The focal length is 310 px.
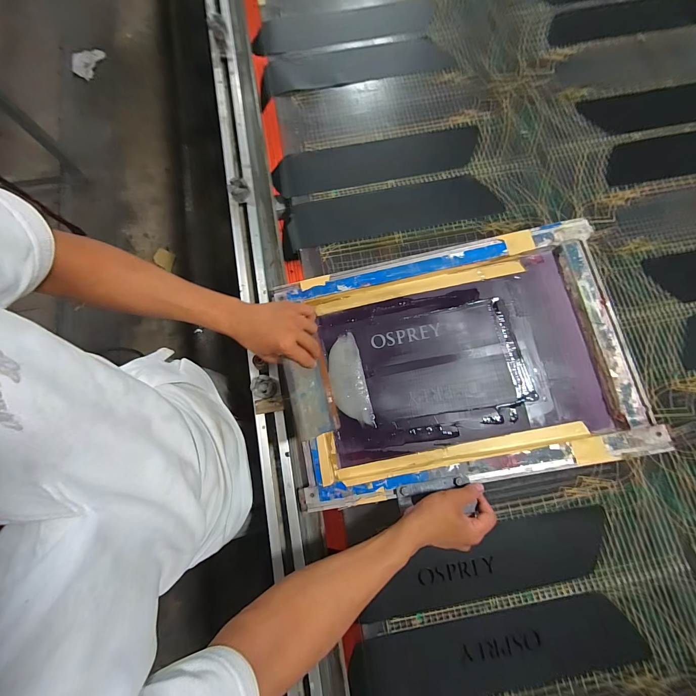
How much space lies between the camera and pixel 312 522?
1.704 ft

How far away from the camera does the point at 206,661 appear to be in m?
0.250

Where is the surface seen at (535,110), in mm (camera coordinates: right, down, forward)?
(428, -544, 702)

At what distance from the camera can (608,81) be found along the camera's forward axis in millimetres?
703

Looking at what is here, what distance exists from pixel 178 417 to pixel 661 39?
132.7cm

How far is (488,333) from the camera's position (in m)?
0.546

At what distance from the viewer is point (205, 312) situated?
0.401 metres

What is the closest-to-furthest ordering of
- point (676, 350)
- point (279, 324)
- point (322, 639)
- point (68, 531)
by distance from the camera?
point (68, 531)
point (322, 639)
point (279, 324)
point (676, 350)

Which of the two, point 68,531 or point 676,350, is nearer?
point 68,531

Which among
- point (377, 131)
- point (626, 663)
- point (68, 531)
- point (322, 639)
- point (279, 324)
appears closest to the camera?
point (68, 531)

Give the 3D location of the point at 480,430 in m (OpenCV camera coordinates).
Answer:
(0.223, 0.140, 0.518)

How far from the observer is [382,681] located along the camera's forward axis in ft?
1.714

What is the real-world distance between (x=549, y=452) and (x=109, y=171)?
84.30 inches

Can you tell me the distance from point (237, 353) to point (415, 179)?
1.122 meters

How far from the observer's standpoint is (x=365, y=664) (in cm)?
55.7

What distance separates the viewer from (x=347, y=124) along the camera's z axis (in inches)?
27.37

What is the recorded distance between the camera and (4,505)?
162 mm

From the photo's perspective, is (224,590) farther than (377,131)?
No

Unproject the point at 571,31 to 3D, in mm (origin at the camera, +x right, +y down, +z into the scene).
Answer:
(546, -773, 751)

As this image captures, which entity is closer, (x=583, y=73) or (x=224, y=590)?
(x=224, y=590)

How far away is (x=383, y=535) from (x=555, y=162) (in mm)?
815

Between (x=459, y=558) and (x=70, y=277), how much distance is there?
2.179 ft

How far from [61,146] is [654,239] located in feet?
7.632
